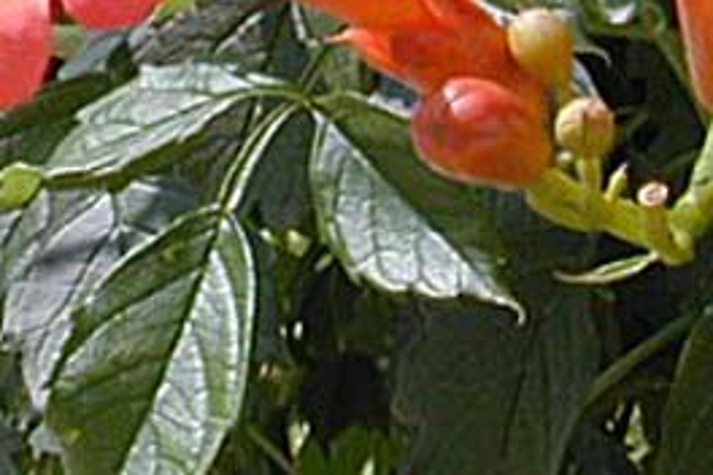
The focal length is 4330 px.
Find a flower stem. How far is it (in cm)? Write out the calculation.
Pixel: (603, 214)
Opposite edges: (530, 187), (692, 252)
Size in pixels = sqrt((692 - 530)^2 + (252 - 187)^2) = 175 px
Actual size ≈ 1.9 cm
Depth = focal length * actual size / size in pixels = 4330 * 1.9 / 175 = 47.0 cm
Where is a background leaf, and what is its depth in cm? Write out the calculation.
Pixel: (398, 209)
Opposite edges: (320, 117), (514, 309)
Size in pixels = sqrt((514 - 320)^2 + (309 - 117)^2) = 273 px
Actual size ≈ 3.1 cm
Depth = focal length * actual size / size in pixels = 4330 * 3.1 / 273 = 49.2 cm
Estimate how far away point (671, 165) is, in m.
0.59
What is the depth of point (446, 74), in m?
0.47
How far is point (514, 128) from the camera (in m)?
0.46
